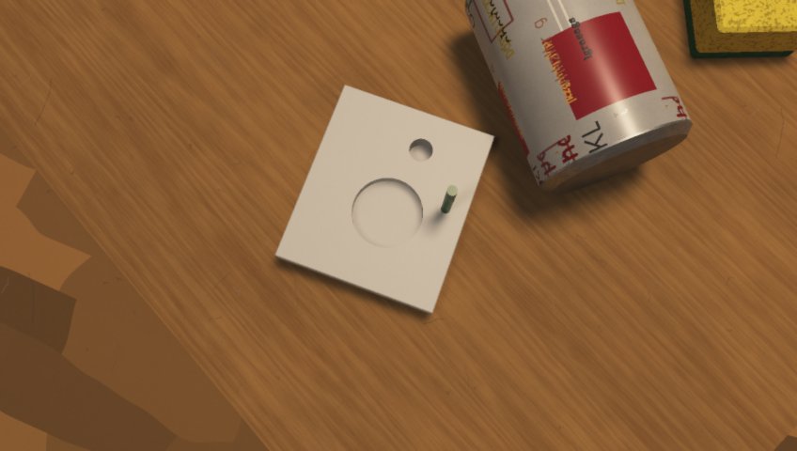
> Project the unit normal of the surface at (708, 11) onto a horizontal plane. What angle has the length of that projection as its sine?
roughly 90 deg
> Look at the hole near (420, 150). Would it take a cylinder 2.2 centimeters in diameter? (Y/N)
N
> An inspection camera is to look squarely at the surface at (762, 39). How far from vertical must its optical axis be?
roughly 90 deg
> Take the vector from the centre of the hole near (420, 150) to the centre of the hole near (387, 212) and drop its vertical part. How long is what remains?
roughly 3.8 centimeters
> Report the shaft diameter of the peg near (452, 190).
roughly 0.5 centimeters
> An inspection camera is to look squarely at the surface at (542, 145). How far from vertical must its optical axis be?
roughly 69 deg
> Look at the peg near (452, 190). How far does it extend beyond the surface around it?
roughly 3.8 centimeters
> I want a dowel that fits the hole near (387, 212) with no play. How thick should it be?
roughly 3.7 centimeters
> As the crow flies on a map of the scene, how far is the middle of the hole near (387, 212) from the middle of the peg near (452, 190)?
roughly 3.0 centimeters
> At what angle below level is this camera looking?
roughly 79 deg
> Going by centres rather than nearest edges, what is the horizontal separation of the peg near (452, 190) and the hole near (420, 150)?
roughly 3.4 centimeters
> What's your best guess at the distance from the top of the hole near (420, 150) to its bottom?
roughly 1.1 centimeters
